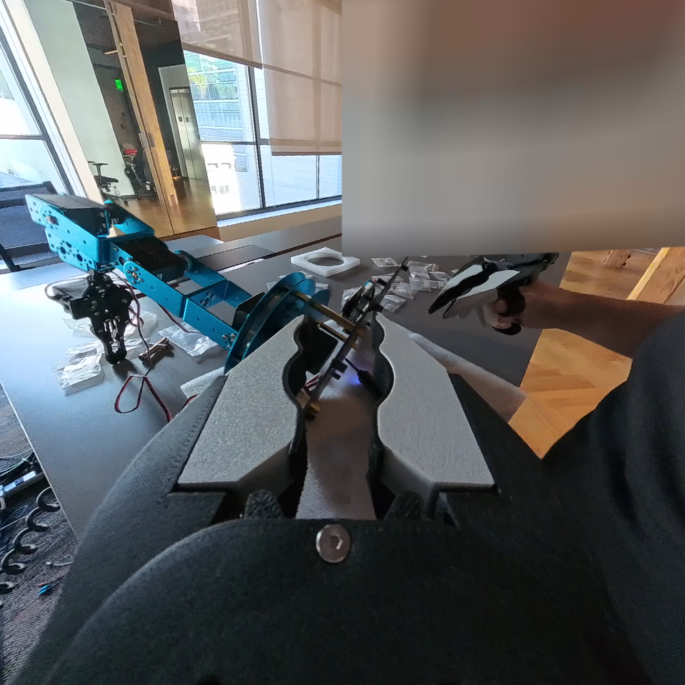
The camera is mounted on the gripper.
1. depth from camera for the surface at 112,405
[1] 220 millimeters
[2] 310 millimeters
2
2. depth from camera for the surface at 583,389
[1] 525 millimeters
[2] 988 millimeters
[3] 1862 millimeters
3
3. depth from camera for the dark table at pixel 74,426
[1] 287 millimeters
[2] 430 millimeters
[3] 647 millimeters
1
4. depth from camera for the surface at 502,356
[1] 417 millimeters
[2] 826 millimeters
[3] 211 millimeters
1
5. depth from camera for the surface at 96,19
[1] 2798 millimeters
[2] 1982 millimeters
2
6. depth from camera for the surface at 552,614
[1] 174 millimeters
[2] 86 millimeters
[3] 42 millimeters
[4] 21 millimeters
3
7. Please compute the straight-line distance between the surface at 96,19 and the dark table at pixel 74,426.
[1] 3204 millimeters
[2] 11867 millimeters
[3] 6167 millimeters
1
